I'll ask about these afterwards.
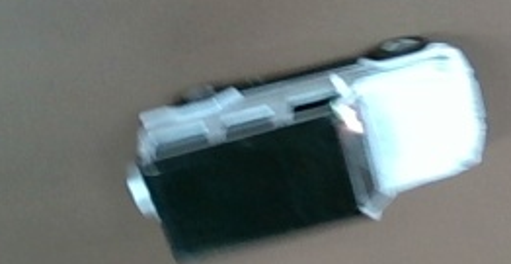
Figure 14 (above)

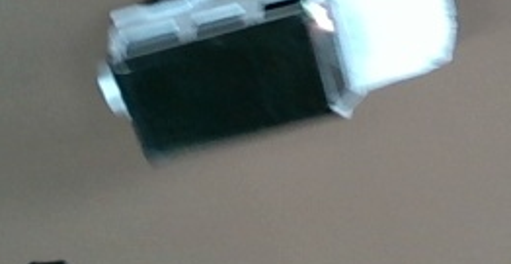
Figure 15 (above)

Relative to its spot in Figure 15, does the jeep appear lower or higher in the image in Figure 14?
Lower.
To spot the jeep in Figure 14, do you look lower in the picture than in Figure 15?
Yes.
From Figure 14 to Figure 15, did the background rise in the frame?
Yes.
